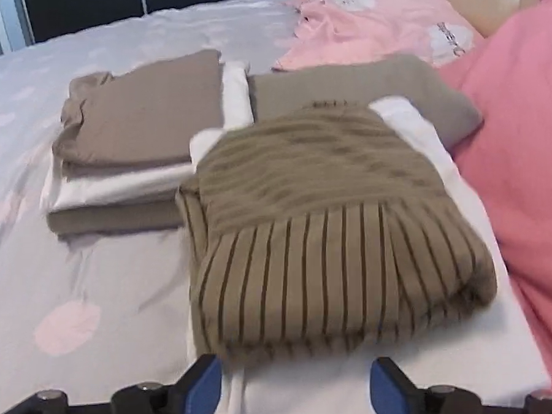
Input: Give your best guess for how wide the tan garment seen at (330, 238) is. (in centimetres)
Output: 18.1 cm
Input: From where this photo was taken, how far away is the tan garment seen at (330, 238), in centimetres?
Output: 27.2 cm
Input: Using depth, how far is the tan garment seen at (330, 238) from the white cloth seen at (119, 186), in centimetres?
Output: 29.4 cm
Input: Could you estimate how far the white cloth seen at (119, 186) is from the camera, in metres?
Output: 0.465 m
